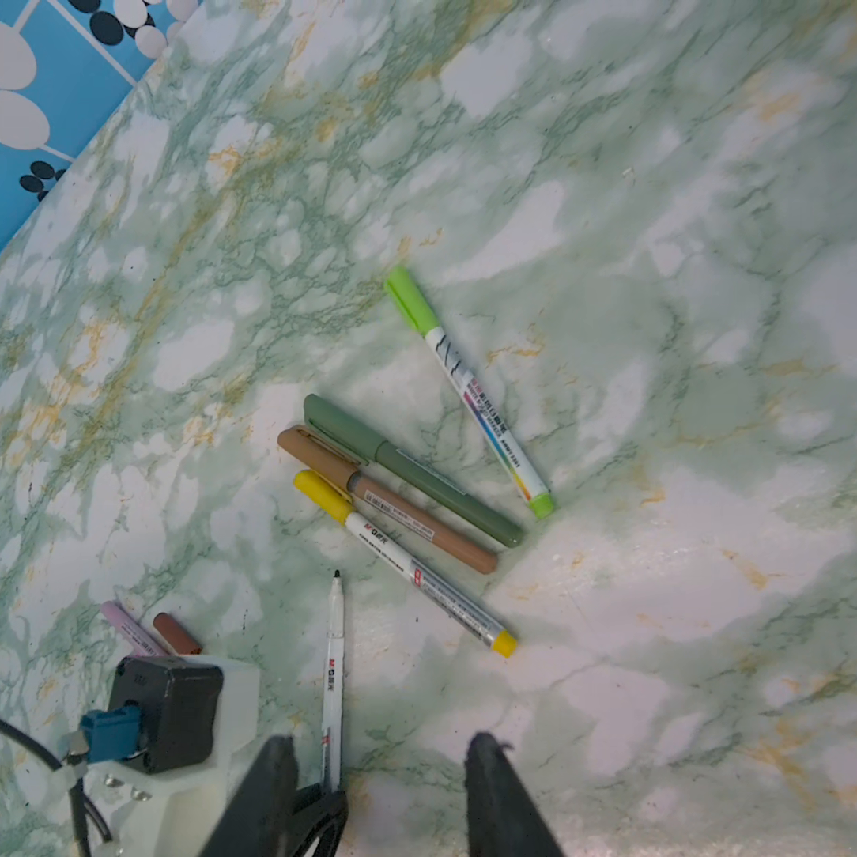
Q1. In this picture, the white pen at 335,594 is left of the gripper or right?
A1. left

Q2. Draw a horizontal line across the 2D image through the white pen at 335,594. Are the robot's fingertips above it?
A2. nope

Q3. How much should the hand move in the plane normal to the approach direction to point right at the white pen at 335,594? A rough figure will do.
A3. 1 inch left, 4 inches down

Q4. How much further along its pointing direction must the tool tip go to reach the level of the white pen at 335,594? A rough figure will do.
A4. 6 inches

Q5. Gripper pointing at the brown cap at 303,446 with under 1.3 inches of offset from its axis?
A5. nope

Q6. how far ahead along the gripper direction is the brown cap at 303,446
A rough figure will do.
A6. 8 inches

